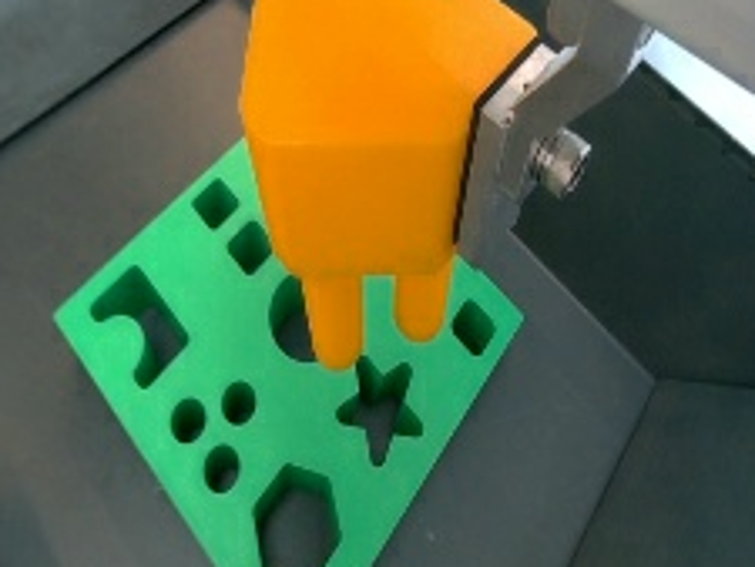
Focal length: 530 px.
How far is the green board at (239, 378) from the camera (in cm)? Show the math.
Physical span ≈ 23.7 cm
Edges: (90, 285), (414, 488)
Apparent span = √((414 − 90)² + (488 − 285)²) = 382 px
Depth = focal length × physical span ÷ apparent span = 530 × 23.7 ÷ 382 = 32.9 cm
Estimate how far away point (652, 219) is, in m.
0.38
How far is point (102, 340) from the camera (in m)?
0.34
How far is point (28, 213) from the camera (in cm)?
42.4
